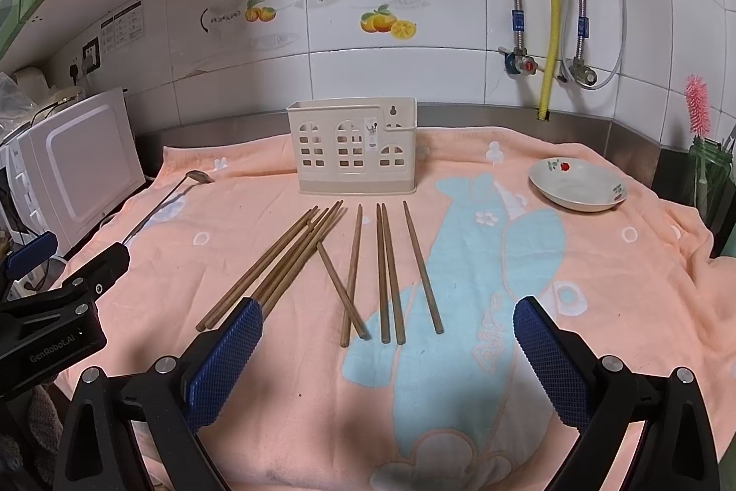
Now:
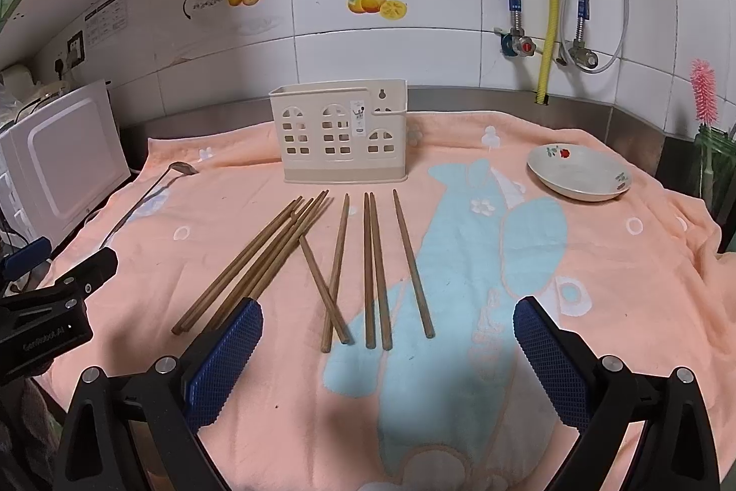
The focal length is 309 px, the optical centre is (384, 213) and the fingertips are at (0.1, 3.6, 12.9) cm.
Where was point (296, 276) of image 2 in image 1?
[315, 280]
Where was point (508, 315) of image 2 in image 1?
[509, 316]
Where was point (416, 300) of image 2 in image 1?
[426, 301]
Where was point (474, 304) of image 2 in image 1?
[478, 307]
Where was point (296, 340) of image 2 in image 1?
[316, 337]
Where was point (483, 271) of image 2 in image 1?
[485, 278]
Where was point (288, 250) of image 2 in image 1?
[306, 256]
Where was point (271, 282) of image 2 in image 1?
[291, 286]
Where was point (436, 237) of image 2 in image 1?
[443, 247]
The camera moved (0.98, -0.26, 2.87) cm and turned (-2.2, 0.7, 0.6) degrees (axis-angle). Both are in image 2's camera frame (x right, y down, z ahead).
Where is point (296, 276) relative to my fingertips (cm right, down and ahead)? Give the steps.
In image 1: (315, 280)
Lens distortion: too large to triangulate
Estimated depth ≈ 29.7 cm
Right of the camera ≈ -8.8 cm
Down from the camera ≈ 6.3 cm
Offset = (right, down, depth) − fingertips = (-8.8, 6.3, 29.7) − (0.1, 3.6, 12.9) = (-8.9, 2.7, 16.8) cm
Between the fingers? no
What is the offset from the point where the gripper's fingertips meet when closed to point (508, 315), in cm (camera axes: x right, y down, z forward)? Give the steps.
In image 1: (509, 316)
Lens distortion: large, but it has little effect on this depth
Without the rotation = (509, 316) rotated by (2.2, -0.7, -0.6) degrees = (504, 301)
Disparity in y = 301 − 315 = -14 px
Pixels from centre = 301 − 213 = 88 px
Depth = (focal length × move down − pixels from centre × move ahead) / disparity = (309 × (-0.26) − 88 × 2.87) / (-14) = (-80.34 − 252.56) / (-14) = -332.9 / (-14) = 23.8 cm
Right of the camera ≈ 10.5 cm
Down from the camera ≈ 8.7 cm
Offset = (right, down, depth) − fingertips = (10.5, 8.7, 23.8) − (0.1, 3.6, 12.9) = (10.4, 5.1, 10.9) cm
Between the fingers? no
